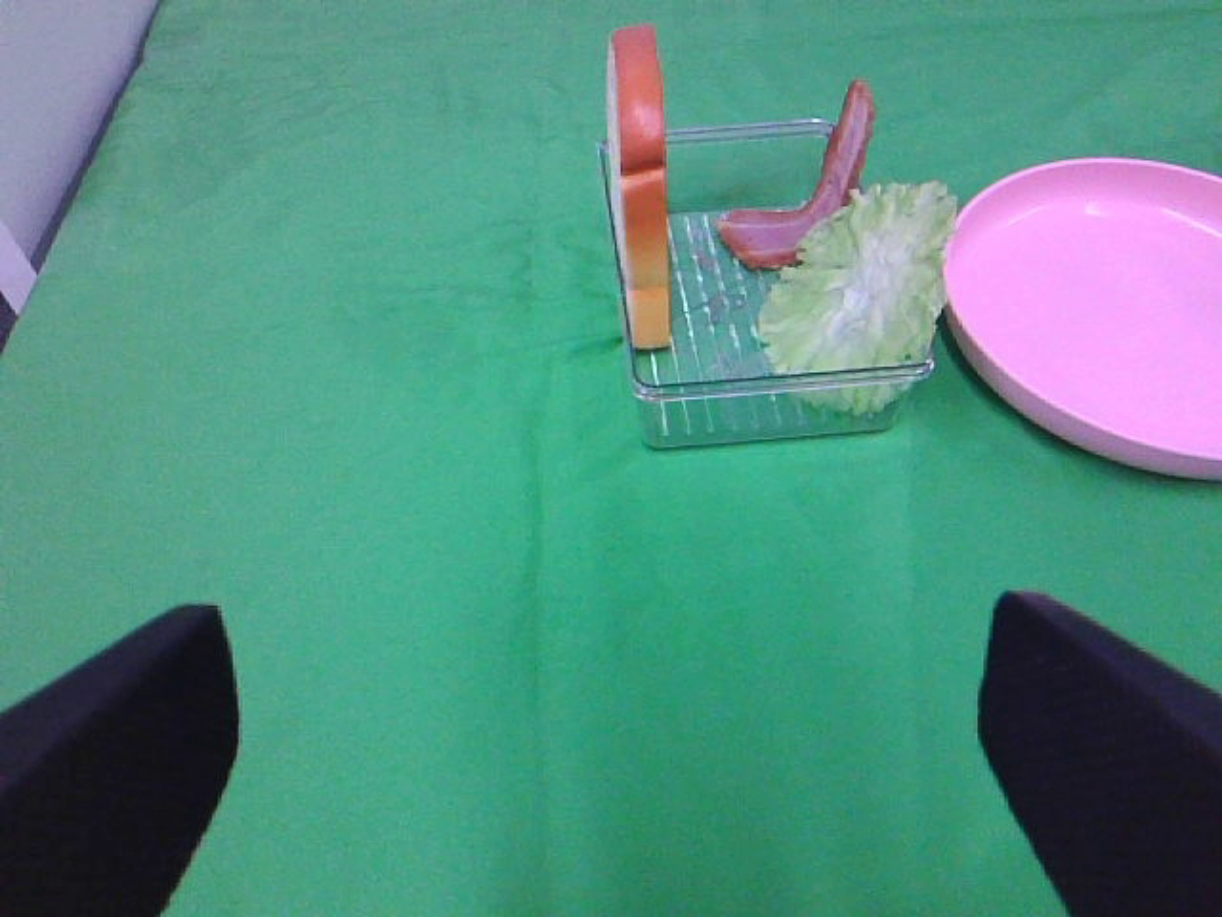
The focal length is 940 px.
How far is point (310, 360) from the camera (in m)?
0.49
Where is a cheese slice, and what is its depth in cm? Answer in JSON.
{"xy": [634, 67], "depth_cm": 39.6}
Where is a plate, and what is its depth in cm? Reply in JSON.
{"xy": [1083, 262], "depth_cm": 51.1}
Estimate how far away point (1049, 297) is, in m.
0.50
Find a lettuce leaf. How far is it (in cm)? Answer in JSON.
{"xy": [860, 304], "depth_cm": 46.3}
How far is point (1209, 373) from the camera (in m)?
0.46
